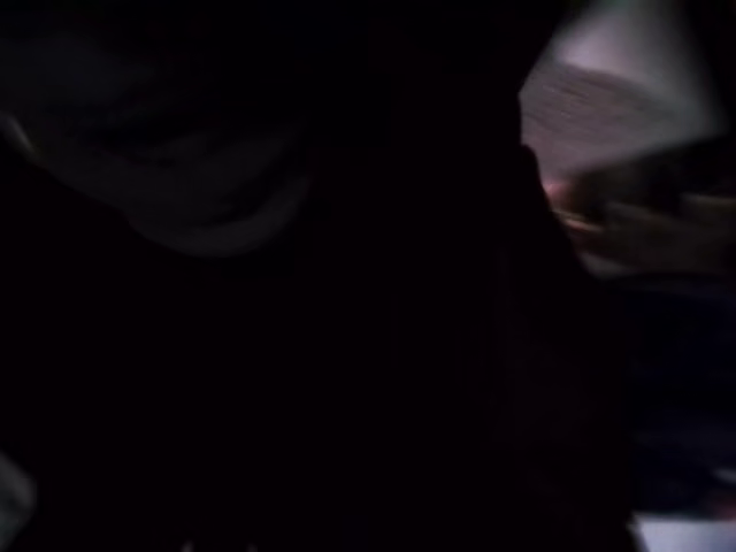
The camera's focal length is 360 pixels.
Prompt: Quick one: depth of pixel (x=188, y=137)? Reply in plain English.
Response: The depth of pixel (x=188, y=137) is 6.9 cm.

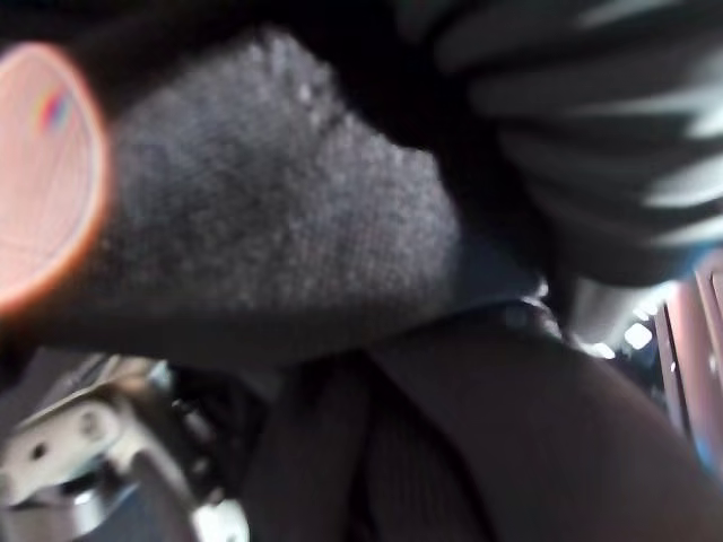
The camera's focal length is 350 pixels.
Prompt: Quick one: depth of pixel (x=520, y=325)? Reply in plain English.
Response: The depth of pixel (x=520, y=325) is 8.0 cm.

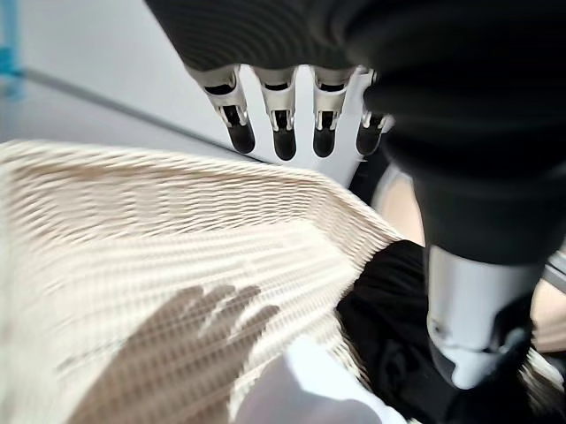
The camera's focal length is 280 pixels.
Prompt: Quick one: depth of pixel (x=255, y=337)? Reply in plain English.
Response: The depth of pixel (x=255, y=337) is 20.1 cm.

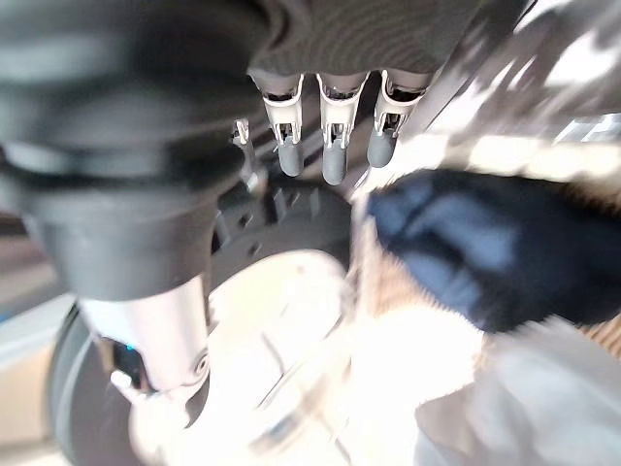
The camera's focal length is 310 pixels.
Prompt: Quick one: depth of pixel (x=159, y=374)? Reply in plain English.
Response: The depth of pixel (x=159, y=374) is 8.3 cm.

